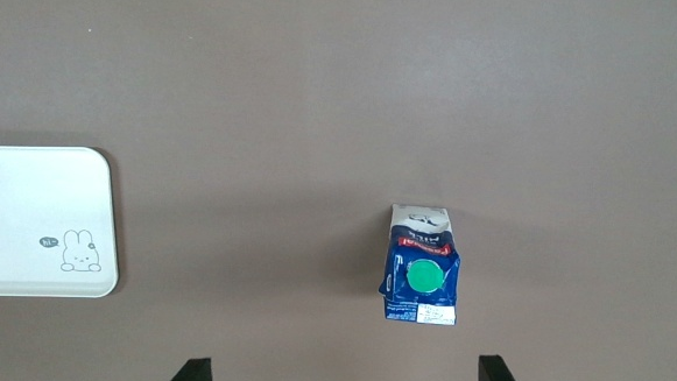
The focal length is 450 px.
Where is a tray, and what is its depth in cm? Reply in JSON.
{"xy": [51, 220], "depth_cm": 64.6}
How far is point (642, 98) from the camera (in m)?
0.593
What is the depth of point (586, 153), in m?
0.608
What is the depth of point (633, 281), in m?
0.637
